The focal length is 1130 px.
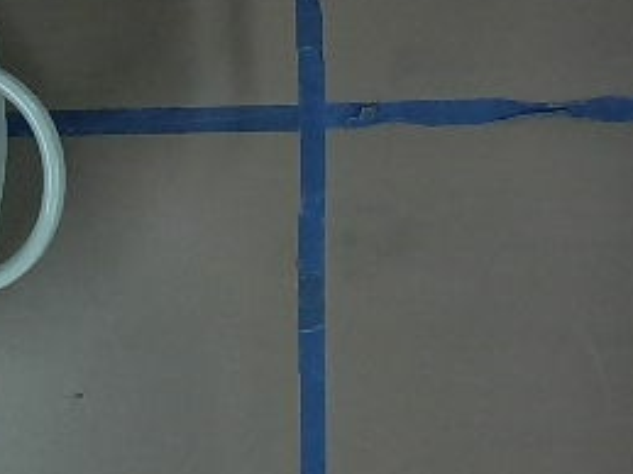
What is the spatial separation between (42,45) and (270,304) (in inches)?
5.26

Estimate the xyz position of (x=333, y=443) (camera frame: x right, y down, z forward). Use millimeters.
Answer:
(6, 82, 458)

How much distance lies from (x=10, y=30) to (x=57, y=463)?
172 mm

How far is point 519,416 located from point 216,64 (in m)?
0.183

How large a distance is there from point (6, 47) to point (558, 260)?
22.8 centimetres

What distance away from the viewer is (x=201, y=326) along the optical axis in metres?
0.444

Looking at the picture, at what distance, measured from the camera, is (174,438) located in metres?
0.451

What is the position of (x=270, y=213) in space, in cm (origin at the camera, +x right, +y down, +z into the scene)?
(-1.8, -0.9, 43.9)

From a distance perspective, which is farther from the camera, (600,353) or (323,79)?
(600,353)

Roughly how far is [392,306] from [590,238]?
80mm

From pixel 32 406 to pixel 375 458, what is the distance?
0.450 feet

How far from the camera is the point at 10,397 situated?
44.2 centimetres

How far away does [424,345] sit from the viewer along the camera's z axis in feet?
1.491

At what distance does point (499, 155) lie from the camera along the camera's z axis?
0.444m

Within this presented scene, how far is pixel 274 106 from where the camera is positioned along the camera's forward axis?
43.3cm

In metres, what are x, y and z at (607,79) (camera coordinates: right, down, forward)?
(0.110, -0.060, 0.443)

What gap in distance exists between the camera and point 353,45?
0.431m

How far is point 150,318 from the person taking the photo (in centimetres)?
44.2

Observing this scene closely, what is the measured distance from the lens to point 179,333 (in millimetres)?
444
